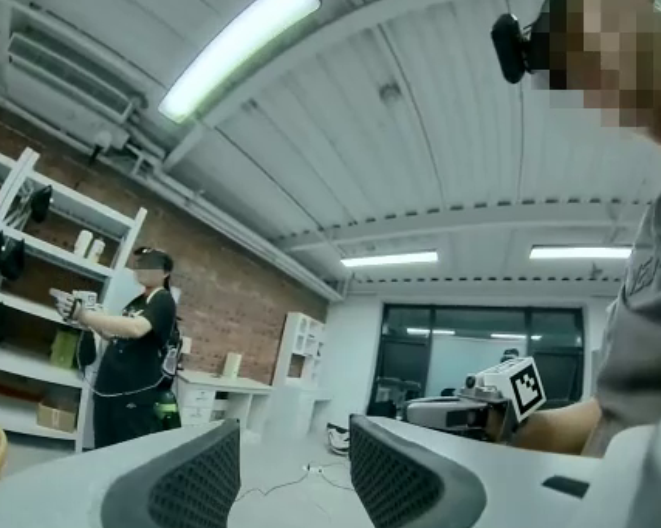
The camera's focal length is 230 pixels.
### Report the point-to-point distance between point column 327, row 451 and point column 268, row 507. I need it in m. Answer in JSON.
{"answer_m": 1.62}

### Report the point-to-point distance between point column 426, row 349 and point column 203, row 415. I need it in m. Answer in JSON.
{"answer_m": 3.68}

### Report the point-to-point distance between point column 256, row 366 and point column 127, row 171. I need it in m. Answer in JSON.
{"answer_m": 2.99}

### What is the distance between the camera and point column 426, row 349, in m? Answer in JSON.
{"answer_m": 3.94}

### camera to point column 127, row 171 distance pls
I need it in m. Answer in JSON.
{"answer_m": 1.82}

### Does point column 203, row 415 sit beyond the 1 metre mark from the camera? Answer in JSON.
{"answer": true}

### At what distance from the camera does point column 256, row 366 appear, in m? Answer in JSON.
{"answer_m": 3.11}

